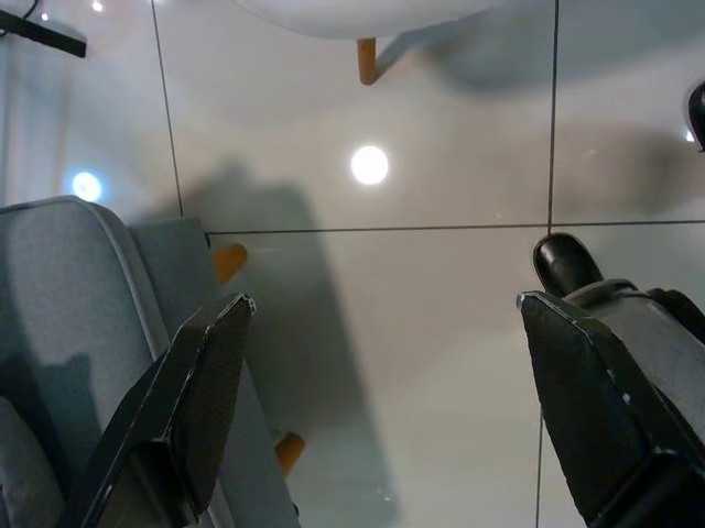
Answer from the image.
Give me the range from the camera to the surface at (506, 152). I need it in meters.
0.627 meters.
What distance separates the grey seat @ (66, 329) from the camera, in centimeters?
36.5 centimeters.
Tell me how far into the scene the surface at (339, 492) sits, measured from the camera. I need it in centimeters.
83.8 centimeters.
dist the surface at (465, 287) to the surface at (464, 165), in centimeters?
18.1 centimeters.
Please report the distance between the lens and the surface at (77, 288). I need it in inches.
14.3 inches.
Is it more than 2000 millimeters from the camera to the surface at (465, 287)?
No.
